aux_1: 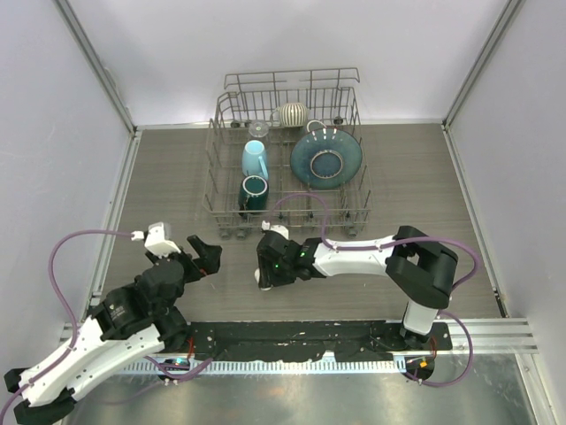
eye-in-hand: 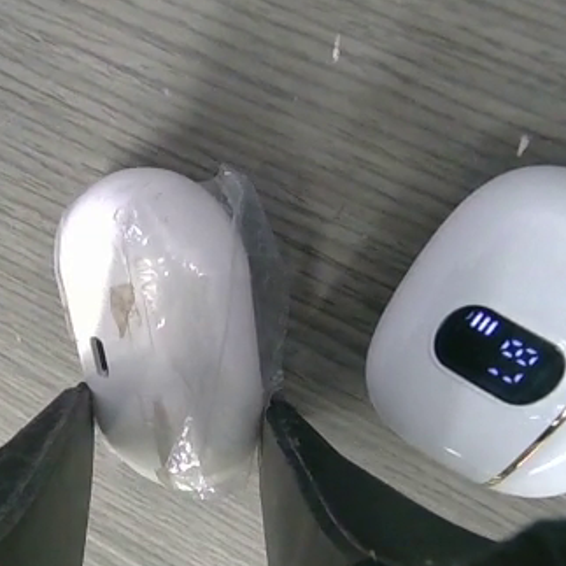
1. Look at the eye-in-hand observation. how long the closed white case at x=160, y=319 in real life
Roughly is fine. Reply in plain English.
The actual length of the closed white case at x=160, y=319 is close to 65 millimeters.
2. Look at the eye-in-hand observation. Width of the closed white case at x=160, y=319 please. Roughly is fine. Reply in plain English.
The closed white case at x=160, y=319 has a width of 41 millimeters.
